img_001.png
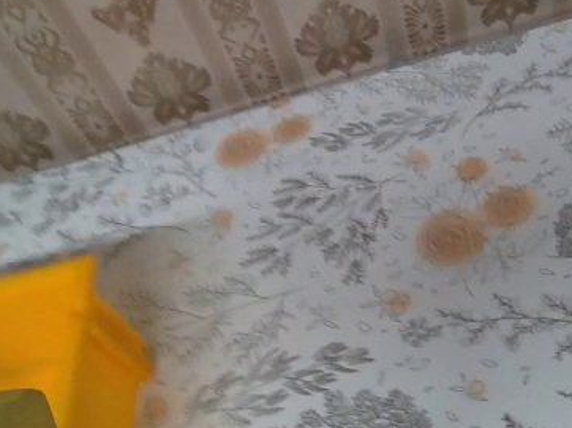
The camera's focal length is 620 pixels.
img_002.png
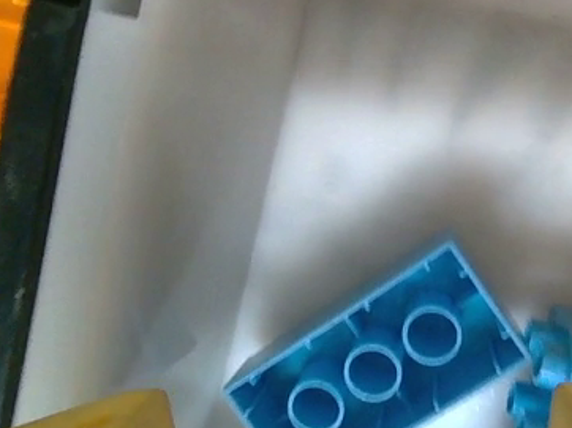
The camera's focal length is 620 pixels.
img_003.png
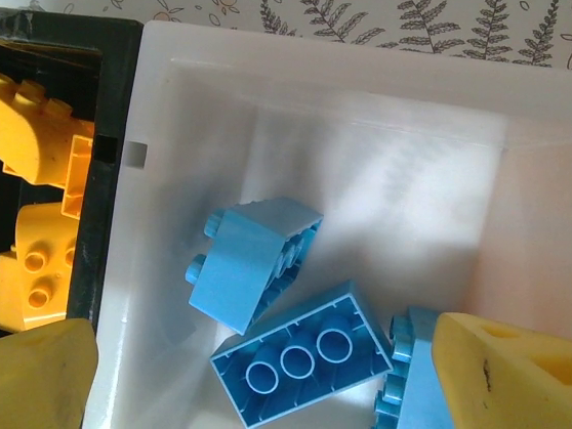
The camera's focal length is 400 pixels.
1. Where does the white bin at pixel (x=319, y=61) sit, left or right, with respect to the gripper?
That's right.
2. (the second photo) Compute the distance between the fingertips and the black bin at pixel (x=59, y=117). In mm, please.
I estimate 62 mm.
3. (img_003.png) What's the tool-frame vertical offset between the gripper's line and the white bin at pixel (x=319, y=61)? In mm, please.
Shift 58 mm up to line up.
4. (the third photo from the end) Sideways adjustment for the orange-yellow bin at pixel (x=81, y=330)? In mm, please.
Around 131 mm left.
